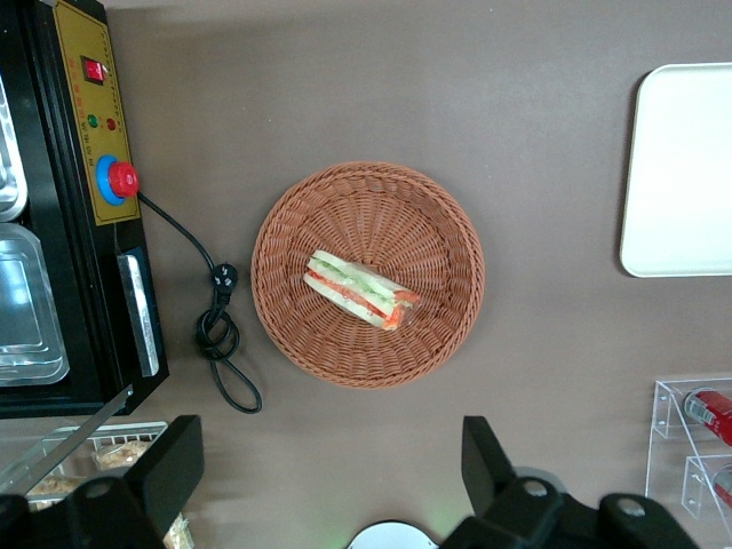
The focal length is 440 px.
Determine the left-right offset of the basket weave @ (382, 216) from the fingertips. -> right: 0.032 meters
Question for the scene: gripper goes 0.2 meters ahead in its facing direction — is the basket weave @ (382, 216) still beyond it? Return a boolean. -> true
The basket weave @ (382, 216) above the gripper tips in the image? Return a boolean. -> true
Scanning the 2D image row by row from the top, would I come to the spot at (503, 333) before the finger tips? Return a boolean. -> true
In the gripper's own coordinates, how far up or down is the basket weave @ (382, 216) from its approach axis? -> up: 0.065 meters
